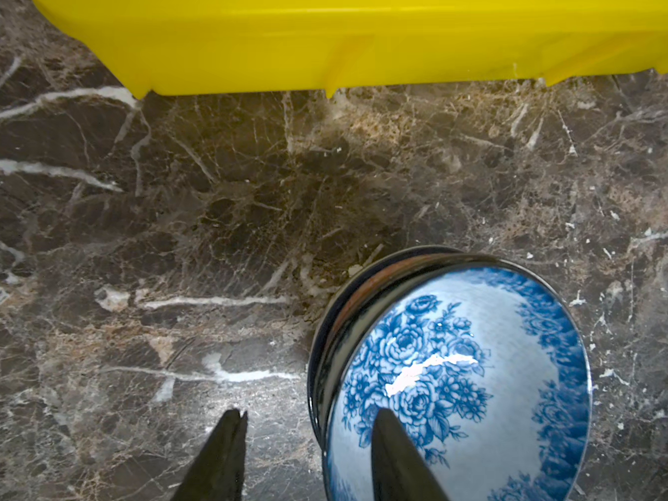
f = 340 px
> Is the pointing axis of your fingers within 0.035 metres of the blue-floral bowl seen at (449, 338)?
No
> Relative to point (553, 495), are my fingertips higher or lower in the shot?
The fingertips are higher in the shot.
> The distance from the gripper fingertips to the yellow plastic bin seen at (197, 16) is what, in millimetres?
About 114 millimetres from the yellow plastic bin seen at (197, 16).
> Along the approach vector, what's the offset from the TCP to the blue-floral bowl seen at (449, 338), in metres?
About 0.053 metres along the axis.
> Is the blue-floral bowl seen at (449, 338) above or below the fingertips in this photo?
In the photo, the blue-floral bowl seen at (449, 338) is above the fingertips.
